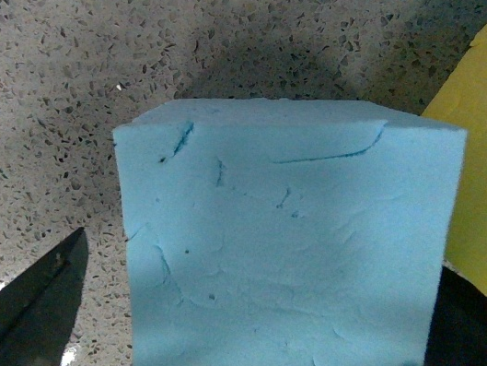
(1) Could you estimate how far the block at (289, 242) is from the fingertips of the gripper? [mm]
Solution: About 35 millimetres
